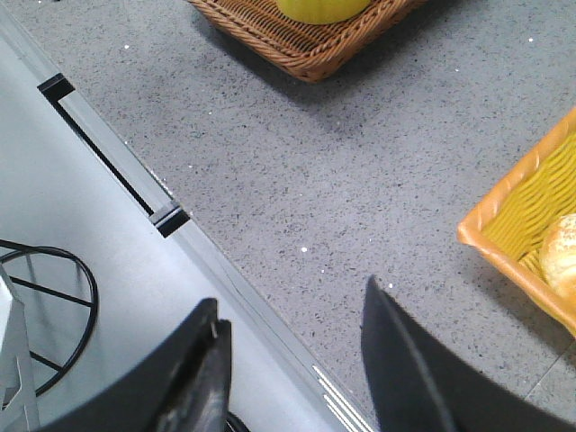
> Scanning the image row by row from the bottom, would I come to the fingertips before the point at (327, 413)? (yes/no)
No
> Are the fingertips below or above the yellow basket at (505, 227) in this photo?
Below
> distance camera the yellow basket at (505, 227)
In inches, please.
11.4
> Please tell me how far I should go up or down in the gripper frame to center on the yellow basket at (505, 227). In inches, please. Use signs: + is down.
1.7
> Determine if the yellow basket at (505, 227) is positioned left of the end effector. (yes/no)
No
